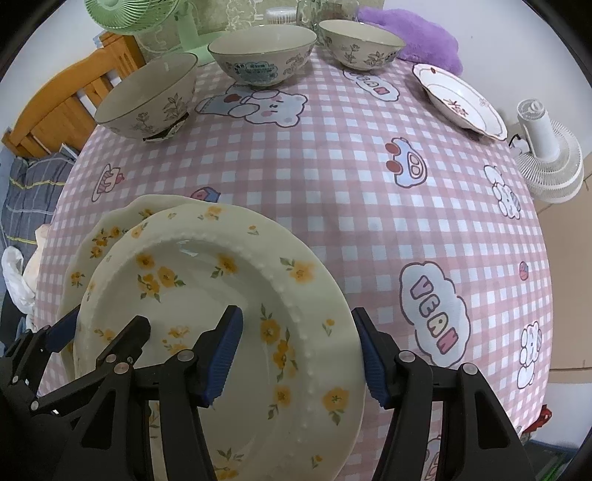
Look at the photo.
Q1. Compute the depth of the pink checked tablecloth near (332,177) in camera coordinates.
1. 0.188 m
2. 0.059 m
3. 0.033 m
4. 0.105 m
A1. 1

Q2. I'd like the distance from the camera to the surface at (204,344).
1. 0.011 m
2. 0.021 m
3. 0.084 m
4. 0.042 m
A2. 3

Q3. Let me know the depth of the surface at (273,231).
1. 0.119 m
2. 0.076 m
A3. 1

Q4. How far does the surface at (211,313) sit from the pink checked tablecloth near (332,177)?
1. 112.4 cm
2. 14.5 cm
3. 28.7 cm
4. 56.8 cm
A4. 2

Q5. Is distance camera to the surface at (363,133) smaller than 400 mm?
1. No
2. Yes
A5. 2

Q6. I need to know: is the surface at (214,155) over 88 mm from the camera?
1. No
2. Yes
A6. 2

